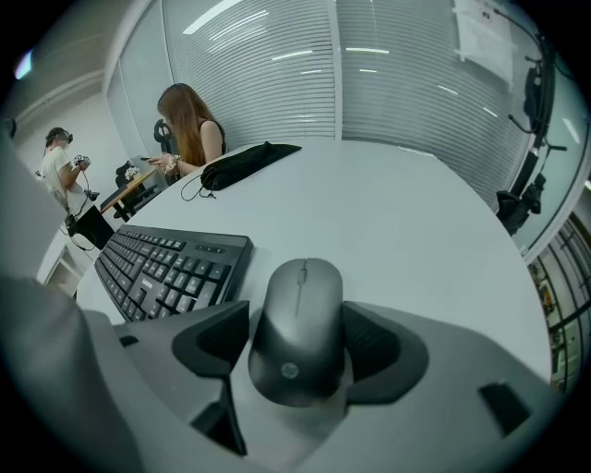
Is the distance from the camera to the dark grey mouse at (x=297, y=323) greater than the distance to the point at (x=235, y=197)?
no
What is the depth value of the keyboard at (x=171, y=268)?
It's roughly 4.7 in from the lens.
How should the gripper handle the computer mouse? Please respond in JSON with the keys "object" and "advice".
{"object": "computer mouse", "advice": "Hold it by its sides with gentle, even pressure and avoid pressing the buttons or the scroll wheel."}
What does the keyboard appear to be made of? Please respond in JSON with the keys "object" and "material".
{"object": "keyboard", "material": "plastic"}
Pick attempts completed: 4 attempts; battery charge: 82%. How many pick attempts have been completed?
4 attempts
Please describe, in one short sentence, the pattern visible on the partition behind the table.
The partition shows a pattern of fine, closely spaced horizontal lines.
